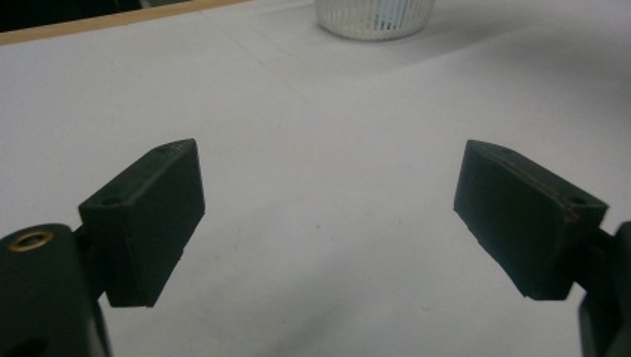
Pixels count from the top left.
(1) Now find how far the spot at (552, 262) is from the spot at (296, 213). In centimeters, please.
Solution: ~12.1 centimeters
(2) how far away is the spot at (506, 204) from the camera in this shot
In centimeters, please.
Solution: ~8.0 centimeters
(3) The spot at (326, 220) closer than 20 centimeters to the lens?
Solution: yes
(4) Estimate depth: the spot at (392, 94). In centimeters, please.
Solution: ~25.9 centimeters
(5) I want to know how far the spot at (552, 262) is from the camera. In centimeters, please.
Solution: ~6.9 centimeters
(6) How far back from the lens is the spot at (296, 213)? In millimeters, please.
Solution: ~173 millimeters
